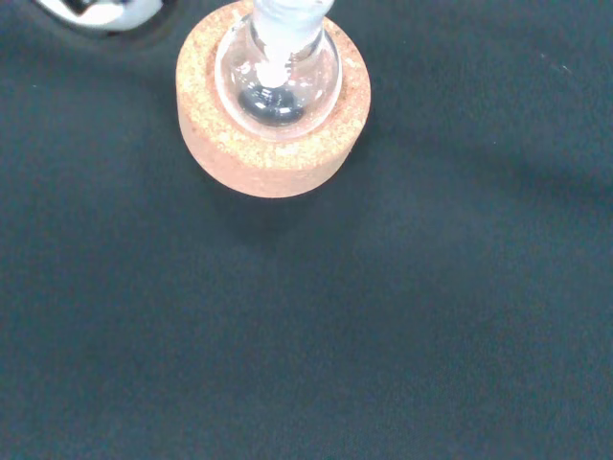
<question>From this vantage point, how far off is the surface at 91,197? Measure in inches. Number only.</question>
<answer>9.3</answer>
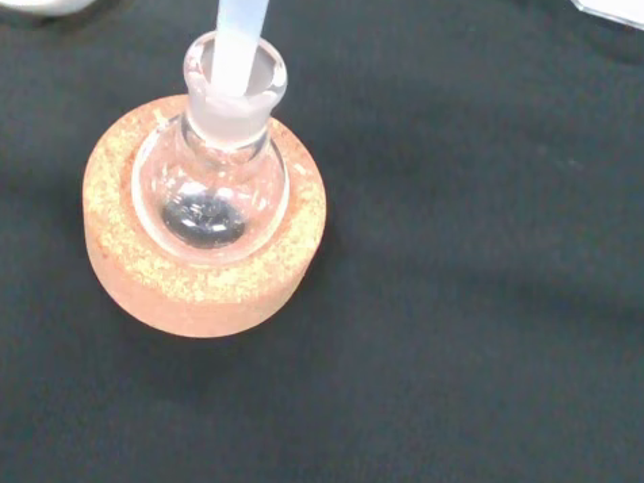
<question>From this vantage point, how far off is the surface at 99,219? Measure in inches. Number only.</question>
<answer>10.0</answer>
